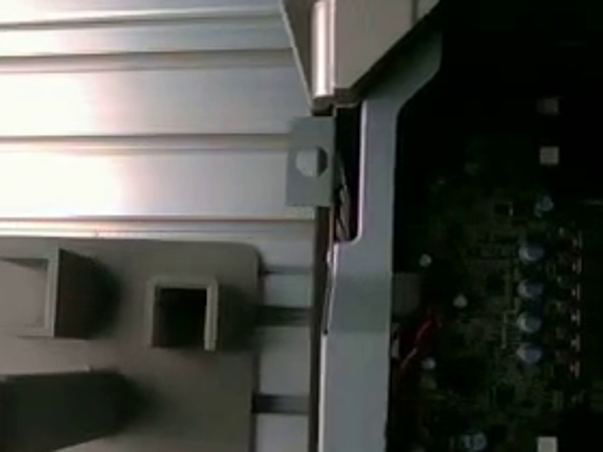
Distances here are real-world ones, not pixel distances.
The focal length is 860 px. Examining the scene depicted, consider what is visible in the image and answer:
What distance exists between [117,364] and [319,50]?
0.656 ft

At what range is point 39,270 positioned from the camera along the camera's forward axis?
1.263ft

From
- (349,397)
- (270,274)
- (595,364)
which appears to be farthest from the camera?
(270,274)

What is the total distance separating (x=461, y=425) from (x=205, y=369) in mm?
113

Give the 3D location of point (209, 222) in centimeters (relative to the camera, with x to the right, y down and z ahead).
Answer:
(-4.2, -0.1, 38.9)

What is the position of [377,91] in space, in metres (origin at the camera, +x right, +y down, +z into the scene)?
(0.020, -0.036, 0.237)

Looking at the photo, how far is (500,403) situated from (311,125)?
16.7 centimetres

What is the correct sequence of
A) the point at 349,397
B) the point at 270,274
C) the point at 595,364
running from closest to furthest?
the point at 349,397 → the point at 595,364 → the point at 270,274

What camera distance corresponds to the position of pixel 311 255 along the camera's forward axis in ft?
1.244

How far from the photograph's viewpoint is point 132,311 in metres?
0.381

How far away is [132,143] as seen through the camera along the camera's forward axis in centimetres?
39.7

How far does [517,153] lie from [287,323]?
120 millimetres

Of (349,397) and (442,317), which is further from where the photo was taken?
(442,317)

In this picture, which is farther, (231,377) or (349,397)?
(231,377)

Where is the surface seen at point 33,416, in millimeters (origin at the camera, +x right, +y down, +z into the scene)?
(-90, 64, 276)

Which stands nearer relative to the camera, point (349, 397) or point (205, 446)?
point (349, 397)

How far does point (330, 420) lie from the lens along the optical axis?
0.692 ft

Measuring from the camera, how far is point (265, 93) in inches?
15.51

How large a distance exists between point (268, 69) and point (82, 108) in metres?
0.089

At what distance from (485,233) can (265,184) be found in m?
0.099

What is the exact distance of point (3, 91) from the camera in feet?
1.340

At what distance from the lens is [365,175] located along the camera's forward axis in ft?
0.771

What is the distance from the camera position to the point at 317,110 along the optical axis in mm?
265
